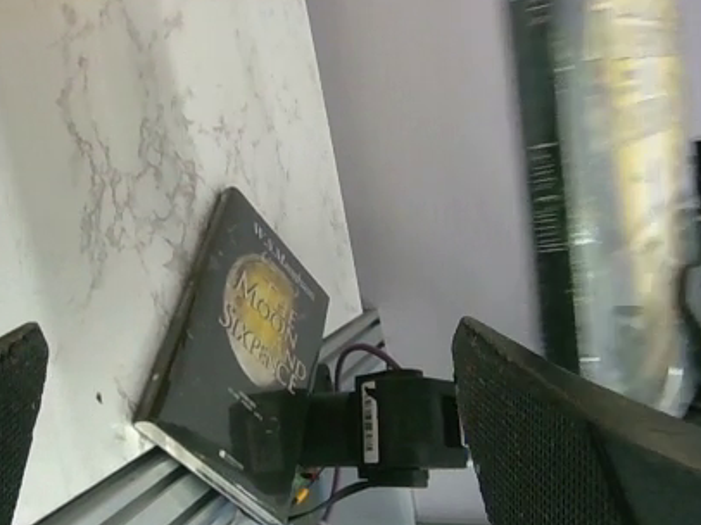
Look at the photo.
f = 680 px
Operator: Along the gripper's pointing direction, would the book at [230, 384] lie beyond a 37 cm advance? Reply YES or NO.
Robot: NO
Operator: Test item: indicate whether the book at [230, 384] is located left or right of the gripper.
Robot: left
